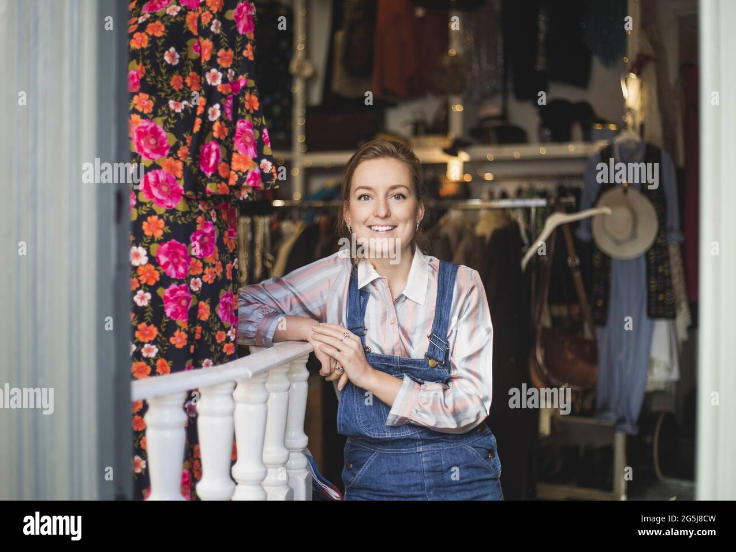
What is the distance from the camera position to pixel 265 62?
14.3 ft

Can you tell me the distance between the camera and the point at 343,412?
207cm

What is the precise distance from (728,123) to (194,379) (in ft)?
3.92

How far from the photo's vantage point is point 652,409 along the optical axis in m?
3.90

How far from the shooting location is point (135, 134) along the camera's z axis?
206 cm

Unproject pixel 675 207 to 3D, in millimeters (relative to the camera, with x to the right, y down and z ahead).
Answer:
(1422, -319, 3429)

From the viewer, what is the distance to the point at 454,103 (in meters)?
4.17

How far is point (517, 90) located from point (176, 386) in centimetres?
310

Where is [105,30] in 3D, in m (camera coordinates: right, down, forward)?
(-0.51, -0.48, 1.45)

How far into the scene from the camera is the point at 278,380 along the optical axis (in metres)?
1.84

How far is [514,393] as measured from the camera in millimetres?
2884

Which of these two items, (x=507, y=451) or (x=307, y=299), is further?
(x=507, y=451)

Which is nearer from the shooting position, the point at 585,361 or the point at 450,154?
the point at 585,361

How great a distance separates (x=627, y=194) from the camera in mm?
3437

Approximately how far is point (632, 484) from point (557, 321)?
1079 mm

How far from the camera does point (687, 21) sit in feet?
12.8

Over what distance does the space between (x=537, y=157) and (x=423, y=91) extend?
2.51 feet

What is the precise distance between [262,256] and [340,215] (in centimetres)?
141

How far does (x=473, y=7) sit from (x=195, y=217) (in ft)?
8.40

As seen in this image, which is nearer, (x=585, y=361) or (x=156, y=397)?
(x=156, y=397)

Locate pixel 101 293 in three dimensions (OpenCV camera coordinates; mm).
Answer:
(-512, 33, 1424)
